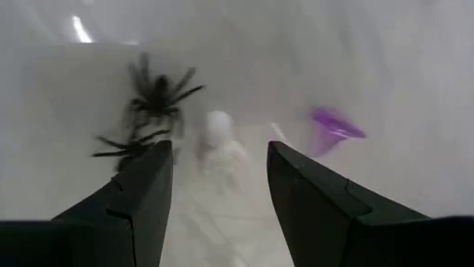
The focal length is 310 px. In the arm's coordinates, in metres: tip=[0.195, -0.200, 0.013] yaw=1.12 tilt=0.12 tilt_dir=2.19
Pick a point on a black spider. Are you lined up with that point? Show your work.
Black spider: at (159, 94)
Where the gripper would land: (220, 139)
Error right in the picture ≈ -0.024 m
Error up in the picture ≈ 0.020 m
Picture right, in the arm's axes = (cos(yaw), sin(yaw)) = (cos(1.12), sin(1.12)) = (0.436, 0.900)
Picture up, in the arm's axes = (-sin(yaw), cos(yaw)) = (-0.900, 0.436)
Move = error right × picture right + error up × picture up = -0.024 × (0.436, 0.900) + 0.020 × (-0.900, 0.436) = (-0.028, -0.013) m
Goal = tip + move = (0.195, -0.200) + (-0.028, -0.013) = (0.167, -0.213) m
Length of the move = √((-0.028)² + (-0.013)²) = 0.031 m
Lined up (within 0.02 m)? 0.031 ≥ 0.02, so no
